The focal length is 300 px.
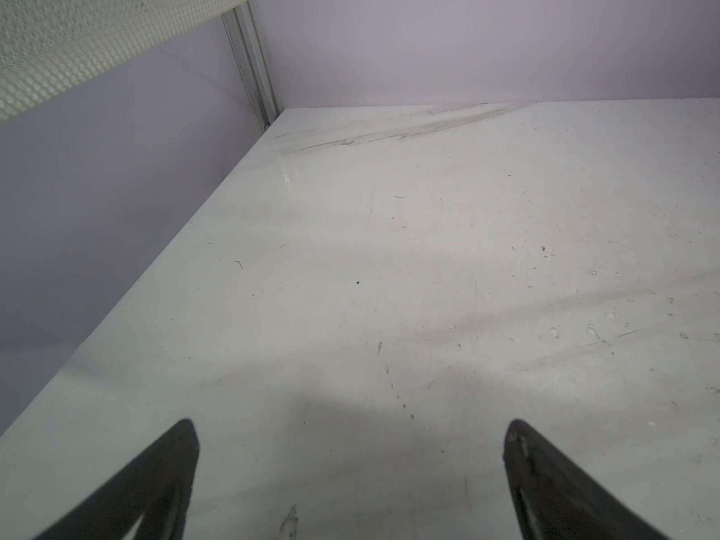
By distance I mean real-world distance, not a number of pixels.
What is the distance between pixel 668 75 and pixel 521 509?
44.9 cm

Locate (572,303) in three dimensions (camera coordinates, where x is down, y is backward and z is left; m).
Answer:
(0.018, -0.181, -0.124)

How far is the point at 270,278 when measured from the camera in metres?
0.22

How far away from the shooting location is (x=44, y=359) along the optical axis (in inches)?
8.84

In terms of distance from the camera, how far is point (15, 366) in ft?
0.69

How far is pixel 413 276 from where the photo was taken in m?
0.21

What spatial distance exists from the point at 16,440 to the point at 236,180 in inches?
9.52

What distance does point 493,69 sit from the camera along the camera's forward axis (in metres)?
0.36

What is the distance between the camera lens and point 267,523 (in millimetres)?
133

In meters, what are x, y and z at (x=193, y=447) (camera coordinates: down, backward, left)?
(0.050, -0.092, 0.051)

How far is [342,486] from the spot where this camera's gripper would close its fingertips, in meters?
0.06

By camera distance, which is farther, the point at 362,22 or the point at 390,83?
the point at 390,83

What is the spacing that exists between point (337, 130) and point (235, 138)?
0.14m

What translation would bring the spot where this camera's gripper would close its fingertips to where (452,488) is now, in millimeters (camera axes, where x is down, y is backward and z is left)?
(38, -38, -42)

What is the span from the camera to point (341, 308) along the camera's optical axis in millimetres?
199

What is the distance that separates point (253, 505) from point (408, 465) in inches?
2.84

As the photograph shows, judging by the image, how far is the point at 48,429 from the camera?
0.17m

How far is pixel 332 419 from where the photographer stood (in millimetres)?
156

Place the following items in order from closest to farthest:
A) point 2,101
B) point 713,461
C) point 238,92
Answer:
point 2,101, point 713,461, point 238,92

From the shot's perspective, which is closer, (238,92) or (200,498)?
(200,498)

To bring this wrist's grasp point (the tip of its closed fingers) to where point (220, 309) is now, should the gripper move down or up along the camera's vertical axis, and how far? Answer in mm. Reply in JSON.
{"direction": "up", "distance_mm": 24}

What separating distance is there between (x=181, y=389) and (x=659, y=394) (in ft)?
0.81

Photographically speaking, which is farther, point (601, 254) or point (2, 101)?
point (601, 254)

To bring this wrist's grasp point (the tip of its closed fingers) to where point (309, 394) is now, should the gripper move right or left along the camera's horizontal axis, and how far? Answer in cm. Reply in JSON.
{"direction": "left", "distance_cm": 2.5}

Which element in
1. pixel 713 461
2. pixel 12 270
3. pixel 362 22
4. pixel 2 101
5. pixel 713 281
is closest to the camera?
pixel 2 101

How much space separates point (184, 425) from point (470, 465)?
11.8cm

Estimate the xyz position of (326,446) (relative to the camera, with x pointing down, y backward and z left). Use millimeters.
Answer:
(80, -149, 17)
